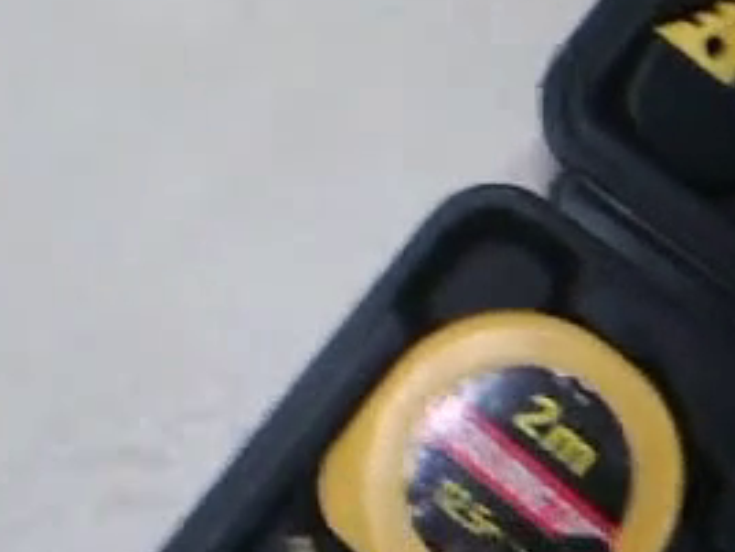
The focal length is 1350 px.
[INFO] the spot at (28, 108) or the spot at (697, 520) in front: The spot at (697, 520)
[INFO] camera-to-spot at (333, 229) distance: 28.2cm
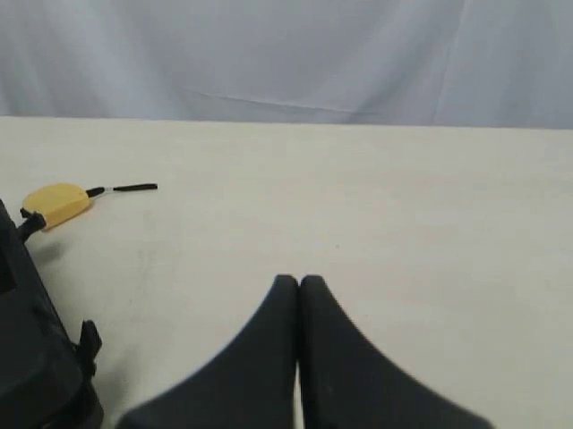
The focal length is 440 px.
[INFO] the spot at (355, 145) or the spot at (396, 199) in front: The spot at (396, 199)
[INFO] camera-to-spot at (94, 108) distance: 113.6cm
